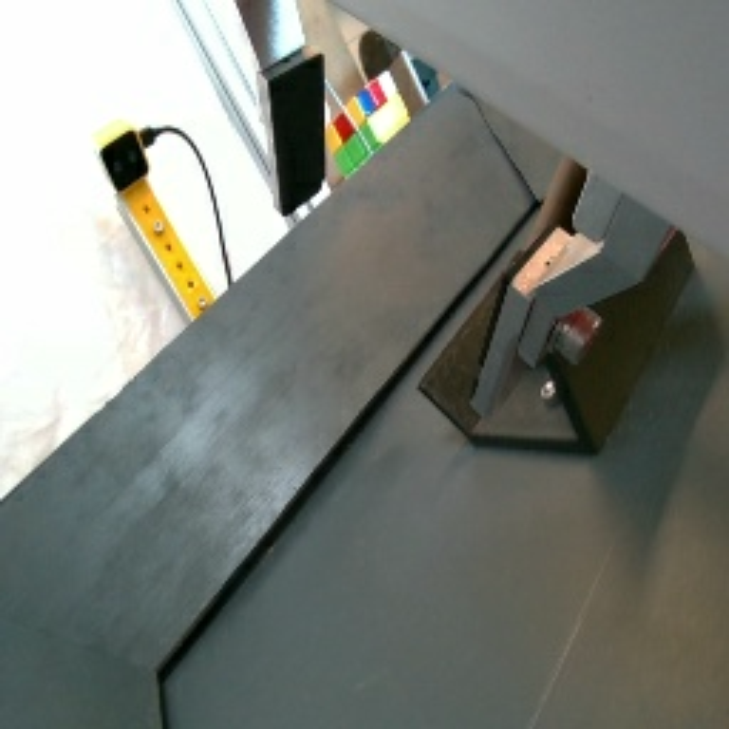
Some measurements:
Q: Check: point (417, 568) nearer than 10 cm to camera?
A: No.
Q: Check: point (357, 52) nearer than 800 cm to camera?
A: Yes.
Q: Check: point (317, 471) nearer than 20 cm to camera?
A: No.
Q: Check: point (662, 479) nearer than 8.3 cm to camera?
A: No.
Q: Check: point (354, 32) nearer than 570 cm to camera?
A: Yes.
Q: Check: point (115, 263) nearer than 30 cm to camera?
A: No.
